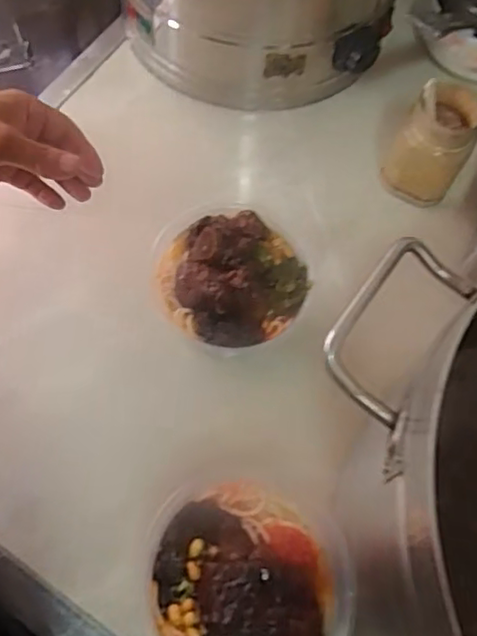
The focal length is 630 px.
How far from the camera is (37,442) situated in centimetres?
54.7

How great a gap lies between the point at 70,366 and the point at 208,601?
0.23 m

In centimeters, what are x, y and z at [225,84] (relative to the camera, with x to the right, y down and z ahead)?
(-1.4, -25.2, 64.3)

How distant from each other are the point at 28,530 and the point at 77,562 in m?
0.04

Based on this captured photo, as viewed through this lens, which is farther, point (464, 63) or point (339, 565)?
point (464, 63)

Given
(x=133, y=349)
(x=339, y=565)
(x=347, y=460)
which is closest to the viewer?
(x=339, y=565)

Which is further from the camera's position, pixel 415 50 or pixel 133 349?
pixel 415 50

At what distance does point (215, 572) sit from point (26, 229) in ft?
1.17

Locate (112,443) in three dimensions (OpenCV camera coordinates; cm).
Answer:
(-10.8, 10.2, 55.7)

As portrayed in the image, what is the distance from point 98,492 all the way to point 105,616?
0.280ft

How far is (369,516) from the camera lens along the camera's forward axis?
514 mm

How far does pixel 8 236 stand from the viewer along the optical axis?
1.993 ft

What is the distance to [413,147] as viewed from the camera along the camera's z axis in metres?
0.58

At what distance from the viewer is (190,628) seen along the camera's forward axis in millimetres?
452

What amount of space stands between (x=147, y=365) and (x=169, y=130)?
10.30 inches

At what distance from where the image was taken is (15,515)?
520 millimetres

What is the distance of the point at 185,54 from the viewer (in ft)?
2.03

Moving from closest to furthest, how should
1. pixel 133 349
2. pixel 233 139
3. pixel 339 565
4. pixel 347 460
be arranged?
pixel 339 565 → pixel 347 460 → pixel 133 349 → pixel 233 139

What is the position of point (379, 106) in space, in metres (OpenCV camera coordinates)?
(0.160, -0.242, 0.691)

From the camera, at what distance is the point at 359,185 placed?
0.65 m

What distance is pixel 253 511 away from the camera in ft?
1.57

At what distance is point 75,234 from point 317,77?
30.8 centimetres

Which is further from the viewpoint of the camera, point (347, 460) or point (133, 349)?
point (133, 349)
